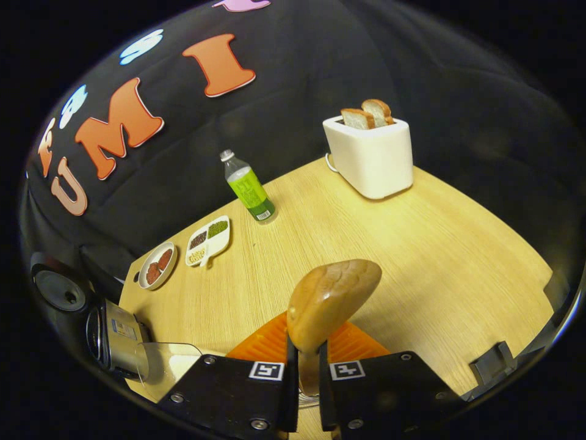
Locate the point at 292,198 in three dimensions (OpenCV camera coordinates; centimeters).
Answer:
(-0.1, -6.5, 51.5)

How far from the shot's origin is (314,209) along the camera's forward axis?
44.2 centimetres

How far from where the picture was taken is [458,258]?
0.690 ft

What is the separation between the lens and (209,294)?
369 mm

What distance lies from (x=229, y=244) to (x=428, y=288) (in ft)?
1.442

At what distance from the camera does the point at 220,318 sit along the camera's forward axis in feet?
1.015

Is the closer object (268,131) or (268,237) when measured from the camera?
(268,237)

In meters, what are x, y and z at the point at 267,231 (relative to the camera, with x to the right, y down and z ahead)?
(-0.060, 0.030, 0.452)

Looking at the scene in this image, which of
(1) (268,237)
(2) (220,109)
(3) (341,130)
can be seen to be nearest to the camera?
(3) (341,130)

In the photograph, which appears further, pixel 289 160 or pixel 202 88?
pixel 289 160

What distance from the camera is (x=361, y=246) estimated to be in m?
0.314

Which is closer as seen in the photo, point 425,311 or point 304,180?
point 425,311

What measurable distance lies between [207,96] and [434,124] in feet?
2.531

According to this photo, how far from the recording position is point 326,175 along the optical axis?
0.538 m

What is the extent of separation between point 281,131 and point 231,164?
311 mm

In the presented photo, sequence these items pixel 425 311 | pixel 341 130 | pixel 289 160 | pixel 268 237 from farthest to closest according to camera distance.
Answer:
pixel 289 160 → pixel 268 237 → pixel 341 130 → pixel 425 311

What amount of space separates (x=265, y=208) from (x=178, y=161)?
15.67 inches

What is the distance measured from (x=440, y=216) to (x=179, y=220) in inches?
32.60

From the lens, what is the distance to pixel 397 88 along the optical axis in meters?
0.506

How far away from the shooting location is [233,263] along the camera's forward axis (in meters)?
0.415

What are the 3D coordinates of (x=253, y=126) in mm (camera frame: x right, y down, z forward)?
(-133, -345, 569)

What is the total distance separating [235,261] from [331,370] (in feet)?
1.259

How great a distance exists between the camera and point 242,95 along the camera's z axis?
48.9 centimetres
